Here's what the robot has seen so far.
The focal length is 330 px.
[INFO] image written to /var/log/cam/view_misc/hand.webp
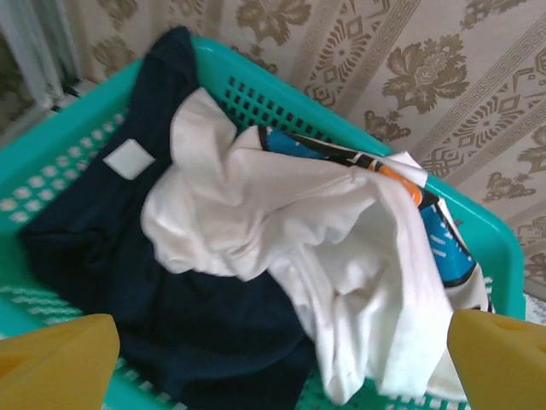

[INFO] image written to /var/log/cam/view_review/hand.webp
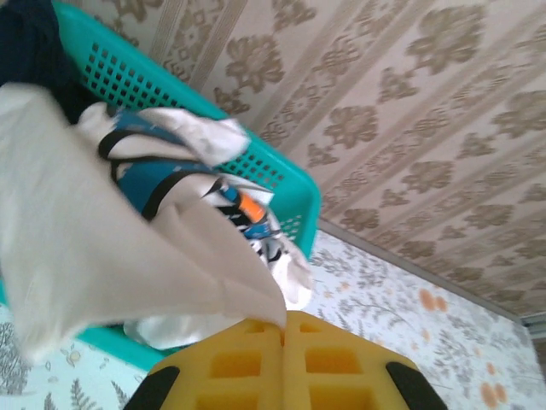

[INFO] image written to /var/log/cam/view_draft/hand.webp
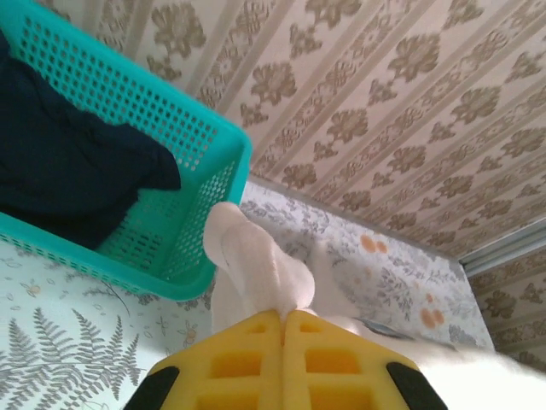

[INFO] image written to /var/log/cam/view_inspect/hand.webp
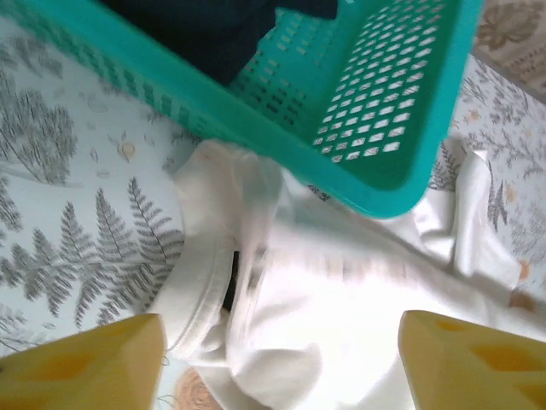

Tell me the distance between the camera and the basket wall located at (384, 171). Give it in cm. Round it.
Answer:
17
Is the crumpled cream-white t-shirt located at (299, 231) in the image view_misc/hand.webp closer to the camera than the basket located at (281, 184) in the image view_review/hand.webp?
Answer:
Yep
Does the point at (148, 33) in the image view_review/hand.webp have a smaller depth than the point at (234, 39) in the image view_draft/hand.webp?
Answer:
Yep
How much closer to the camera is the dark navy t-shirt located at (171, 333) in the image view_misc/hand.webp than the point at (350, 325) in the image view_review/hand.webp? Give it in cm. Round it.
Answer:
26
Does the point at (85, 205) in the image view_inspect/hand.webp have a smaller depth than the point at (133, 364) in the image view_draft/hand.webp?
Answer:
Yep
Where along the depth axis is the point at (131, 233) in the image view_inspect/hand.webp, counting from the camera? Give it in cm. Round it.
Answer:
20
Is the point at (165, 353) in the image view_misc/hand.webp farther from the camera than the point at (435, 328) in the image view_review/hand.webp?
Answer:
Nope
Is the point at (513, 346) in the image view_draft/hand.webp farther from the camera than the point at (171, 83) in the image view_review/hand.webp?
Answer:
Yep
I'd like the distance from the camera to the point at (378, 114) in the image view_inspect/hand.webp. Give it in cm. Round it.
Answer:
21
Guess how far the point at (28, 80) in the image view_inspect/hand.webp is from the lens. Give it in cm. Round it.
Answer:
19
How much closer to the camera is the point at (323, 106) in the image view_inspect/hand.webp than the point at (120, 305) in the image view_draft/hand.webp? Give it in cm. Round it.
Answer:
9
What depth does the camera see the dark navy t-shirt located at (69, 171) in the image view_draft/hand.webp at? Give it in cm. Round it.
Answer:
36
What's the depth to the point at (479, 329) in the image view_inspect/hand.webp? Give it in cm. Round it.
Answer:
8
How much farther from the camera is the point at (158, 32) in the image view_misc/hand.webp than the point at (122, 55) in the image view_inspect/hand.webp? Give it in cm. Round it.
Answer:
21
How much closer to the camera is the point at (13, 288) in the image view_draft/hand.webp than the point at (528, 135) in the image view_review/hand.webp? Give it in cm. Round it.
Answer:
8
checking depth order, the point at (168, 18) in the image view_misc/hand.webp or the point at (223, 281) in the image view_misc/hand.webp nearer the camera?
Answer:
point at (223, 281) in the image view_misc/hand.webp
